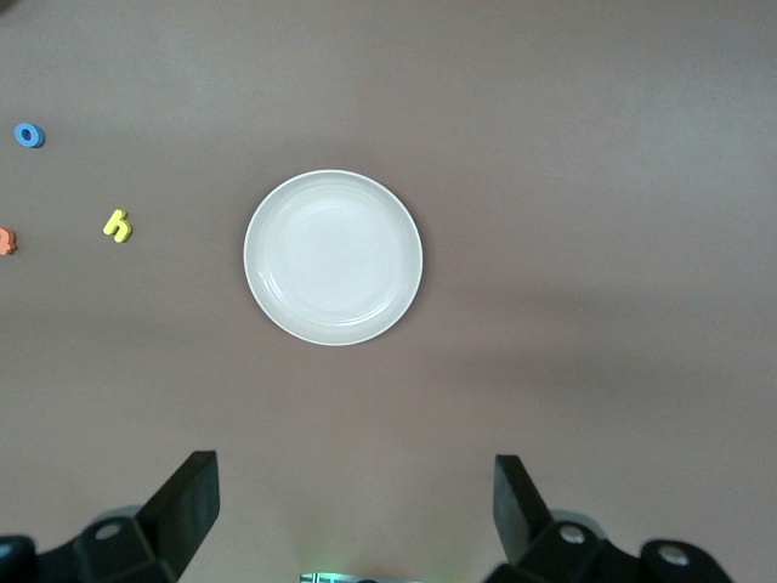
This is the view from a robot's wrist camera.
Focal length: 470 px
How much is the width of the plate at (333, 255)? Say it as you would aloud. Eight inches.
